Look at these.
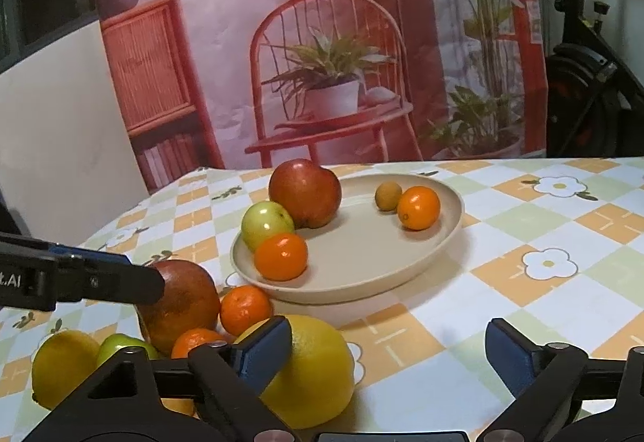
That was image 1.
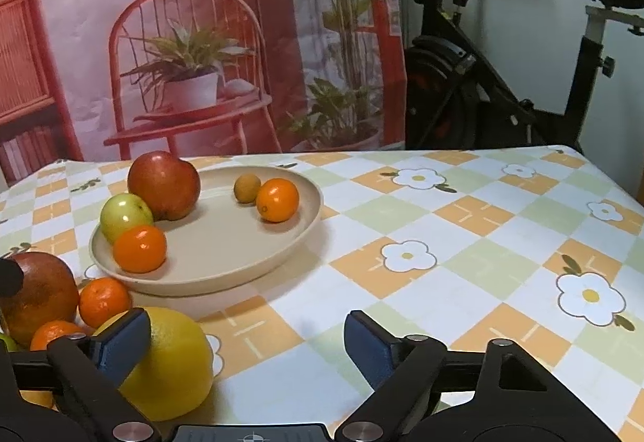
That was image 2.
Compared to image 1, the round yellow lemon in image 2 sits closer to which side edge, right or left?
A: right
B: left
B

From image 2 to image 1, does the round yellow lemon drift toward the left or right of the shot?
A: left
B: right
B

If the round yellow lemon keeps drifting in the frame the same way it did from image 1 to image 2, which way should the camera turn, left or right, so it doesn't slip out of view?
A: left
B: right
A

